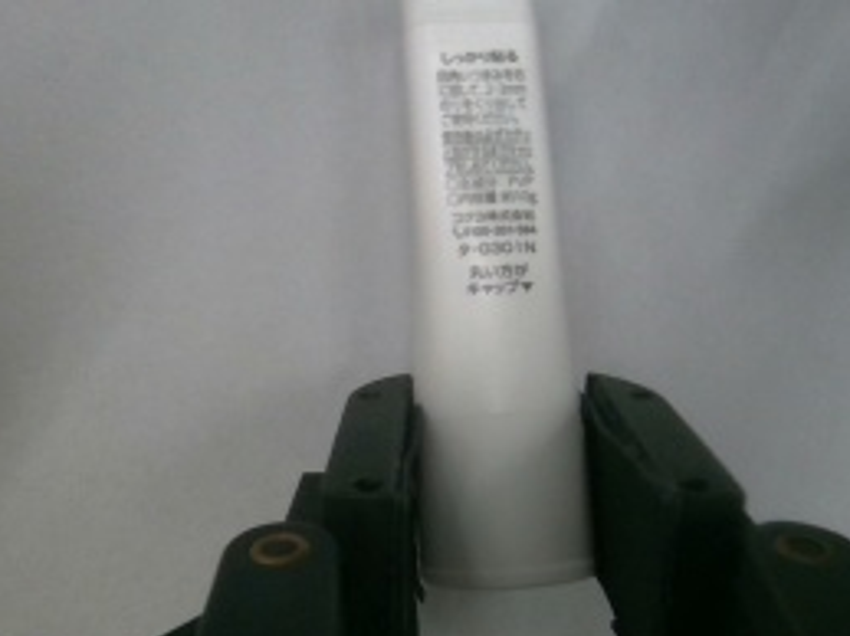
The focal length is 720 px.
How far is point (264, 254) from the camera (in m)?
0.11
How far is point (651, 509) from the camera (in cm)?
6.8
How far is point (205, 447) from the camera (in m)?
0.11
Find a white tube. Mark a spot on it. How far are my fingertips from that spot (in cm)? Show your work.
Where the fingertips would meet: at (484, 440), depth ≈ 11.4 cm
White tube: at (503, 503), depth ≈ 7.9 cm
Forward = object depth - fingertip depth = 7.9 - 11.4 = -3.5 cm
Right of the fingertips ≈ -0.1 cm
Down from the fingertips ≈ 0.5 cm
Distance = √(forward² + right² + down²) = √((-3.5)² + (-0.1)² + 0.5²) = 3.5 cm
